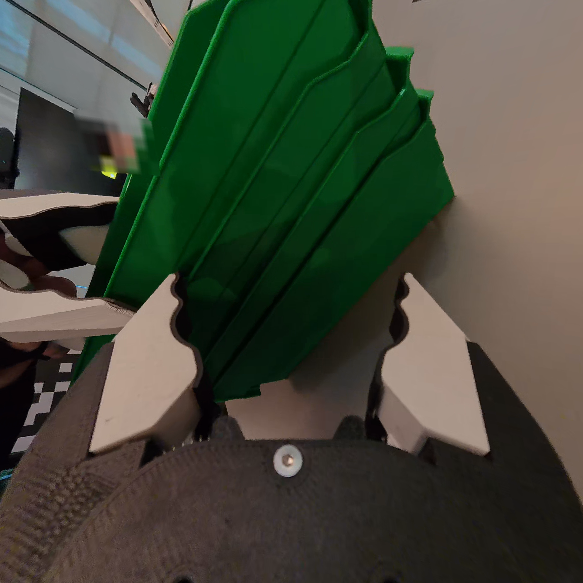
Could you check if the spot at pixel x=8, y=126 is closer to the camera than 140 centimetres?

No.

Depth estimate for the spot at pixel x=417, y=46, please. [centimeters] Just the number.

26.2

Tell which is farther away: the spot at pixel x=546, y=92 or the spot at pixel x=387, y=384.

spot at pixel x=546, y=92

what is distance of the spot at pixel x=493, y=12 to the camera
[centimeters] Just the number.

21.0

If I drew a straight line from the spot at pixel x=417, y=46 to the spot at pixel x=546, y=92, how long would it be (centimeters)? Just the number.

16.0

How far off is the spot at pixel x=486, y=233 from whoever took this picture (centimeters)? Just the number.

18.0

